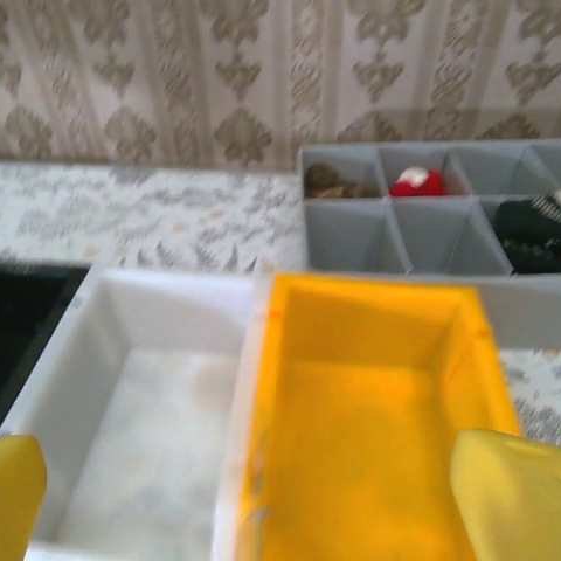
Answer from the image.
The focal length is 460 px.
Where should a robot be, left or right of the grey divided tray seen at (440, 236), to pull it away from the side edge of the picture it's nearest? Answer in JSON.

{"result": "left"}

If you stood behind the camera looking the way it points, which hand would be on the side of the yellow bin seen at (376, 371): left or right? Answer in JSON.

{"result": "right"}

